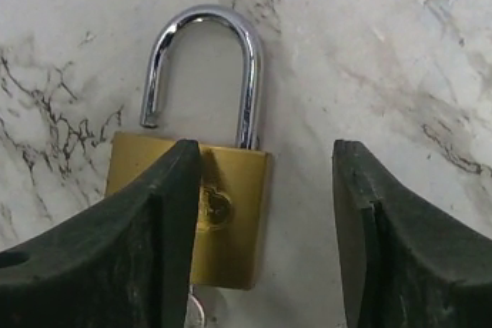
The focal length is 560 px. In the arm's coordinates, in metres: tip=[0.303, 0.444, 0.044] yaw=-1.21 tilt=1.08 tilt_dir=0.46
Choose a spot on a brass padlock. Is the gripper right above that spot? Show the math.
Brass padlock: at (237, 171)
Where the gripper would land: (281, 155)
Error right in the picture ~ -0.012 m
Error up in the picture ~ -0.005 m
Picture right, in the arm's axes = (cos(yaw), sin(yaw)) = (cos(-1.21), sin(-1.21)) = (0.353, -0.936)
Picture up, in the arm's axes = (-sin(yaw), cos(yaw)) = (0.936, 0.353)
Move = error right * picture right + error up * picture up = -0.012 * (0.353, -0.936) + (-0.005) * (0.936, 0.353) = (-0.009, 0.009) m
Goal = tip + move = (0.303, 0.444) + (-0.009, 0.009) = (0.294, 0.453) m
Length of the move = sqrt((-0.009)**2 + 0.009**2) = 0.013 m
Lined up (within 0.02 m)? 0.013 < 0.02, so yes
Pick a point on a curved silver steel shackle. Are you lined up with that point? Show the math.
Curved silver steel shackle: at (206, 13)
Where the gripper would land: (281, 155)
Error right in the picture ~ -0.024 m
Error up in the picture ~ 0.045 m
Picture right, in the arm's axes = (cos(yaw), sin(yaw)) = (cos(-1.21), sin(-1.21)) = (0.353, -0.936)
Picture up, in the arm's axes = (-sin(yaw), cos(yaw)) = (0.936, 0.353)
Move = error right * picture right + error up * picture up = -0.024 * (0.353, -0.936) + 0.045 * (0.936, 0.353) = (0.034, 0.038) m
Goal = tip + move = (0.303, 0.444) + (0.034, 0.038) = (0.337, 0.482) m
Length of the move = sqrt(0.034**2 + 0.038**2) = 0.051 m
Lined up (within 0.02 m)? 0.051 >= 0.02, so no
